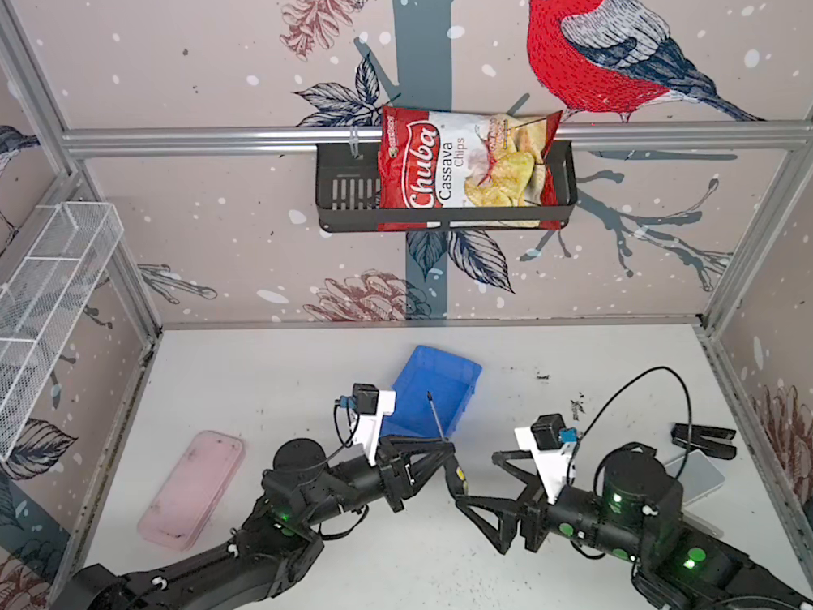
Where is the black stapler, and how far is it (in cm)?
(709, 440), 102.1 cm
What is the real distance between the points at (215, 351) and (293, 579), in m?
0.685
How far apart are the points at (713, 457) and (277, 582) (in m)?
0.781
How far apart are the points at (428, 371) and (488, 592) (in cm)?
42.7
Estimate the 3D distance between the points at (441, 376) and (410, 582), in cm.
40.0
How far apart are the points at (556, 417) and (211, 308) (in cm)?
85.7
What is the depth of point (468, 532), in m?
0.944
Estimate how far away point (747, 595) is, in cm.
52.8
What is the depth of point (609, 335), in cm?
125.1
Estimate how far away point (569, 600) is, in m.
0.867
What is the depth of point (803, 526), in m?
0.996
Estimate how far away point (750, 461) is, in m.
1.030
